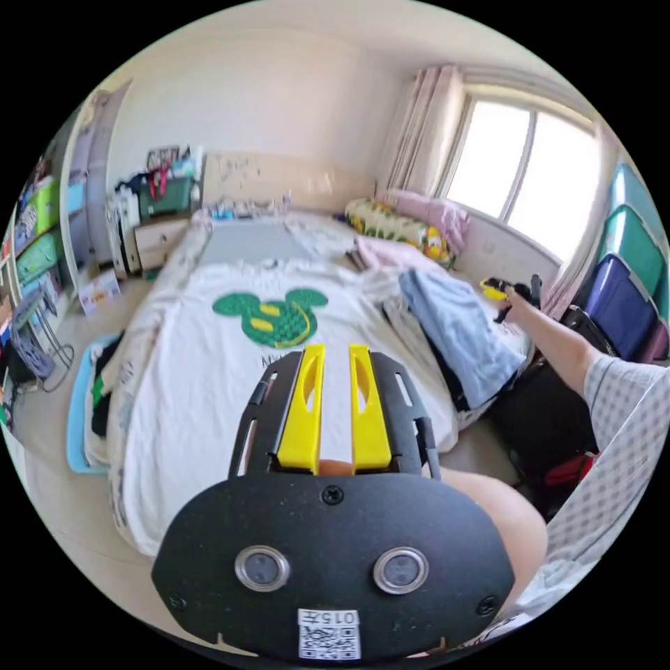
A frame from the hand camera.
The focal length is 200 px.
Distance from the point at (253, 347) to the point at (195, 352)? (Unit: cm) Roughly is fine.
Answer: It's about 12 centimeters.
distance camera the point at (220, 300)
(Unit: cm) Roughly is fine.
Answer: About 44 centimeters from the camera.
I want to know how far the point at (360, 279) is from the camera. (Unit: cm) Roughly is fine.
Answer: The point at (360, 279) sits about 67 centimeters away.
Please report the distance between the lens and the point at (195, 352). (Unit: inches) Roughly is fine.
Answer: 12 inches, roughly.
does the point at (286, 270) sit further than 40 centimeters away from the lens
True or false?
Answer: true
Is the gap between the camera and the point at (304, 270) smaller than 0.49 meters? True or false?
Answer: false
